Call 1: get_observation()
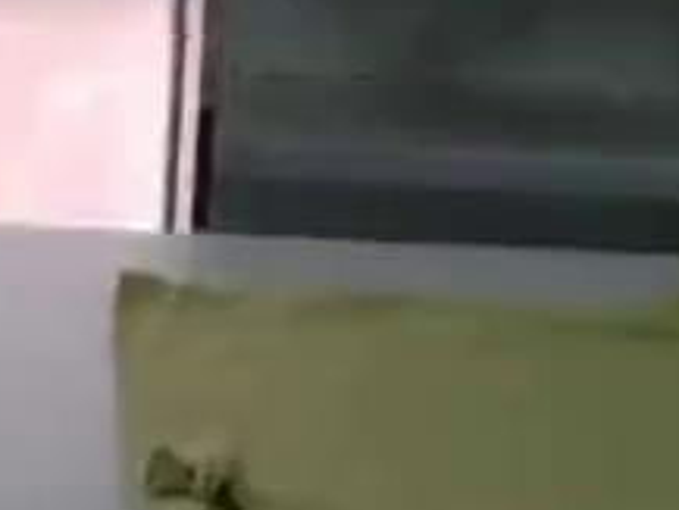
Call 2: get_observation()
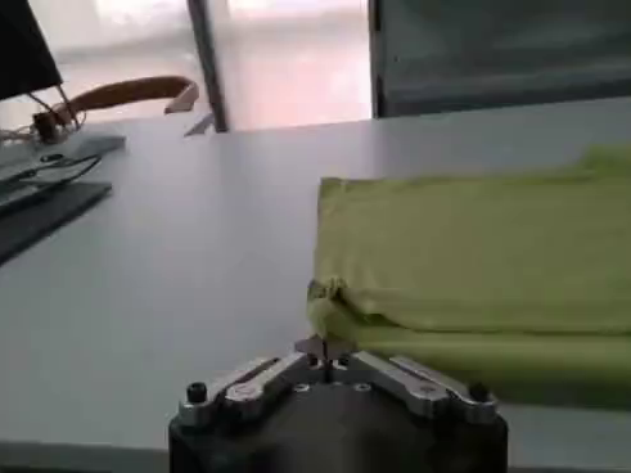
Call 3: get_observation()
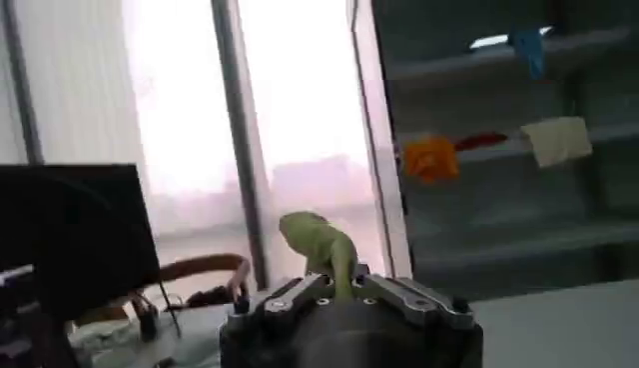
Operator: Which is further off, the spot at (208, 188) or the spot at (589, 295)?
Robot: spot at (208, 188)
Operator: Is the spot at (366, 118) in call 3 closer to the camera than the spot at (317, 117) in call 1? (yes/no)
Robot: No
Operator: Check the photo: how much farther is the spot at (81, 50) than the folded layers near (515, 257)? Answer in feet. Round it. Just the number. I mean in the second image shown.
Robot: 5
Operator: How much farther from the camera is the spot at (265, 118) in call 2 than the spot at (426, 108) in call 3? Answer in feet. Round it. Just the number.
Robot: 1
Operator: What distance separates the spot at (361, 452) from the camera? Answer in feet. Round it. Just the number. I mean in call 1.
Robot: 1
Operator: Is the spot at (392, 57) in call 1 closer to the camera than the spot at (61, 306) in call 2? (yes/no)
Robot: No
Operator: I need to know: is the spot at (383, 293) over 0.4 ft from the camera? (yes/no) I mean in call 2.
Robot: Yes
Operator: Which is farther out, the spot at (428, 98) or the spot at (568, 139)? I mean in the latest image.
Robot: spot at (428, 98)
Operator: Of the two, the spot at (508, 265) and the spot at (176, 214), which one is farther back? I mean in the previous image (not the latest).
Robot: spot at (176, 214)
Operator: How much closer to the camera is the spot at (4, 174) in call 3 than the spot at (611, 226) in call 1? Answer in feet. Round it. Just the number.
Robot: 3
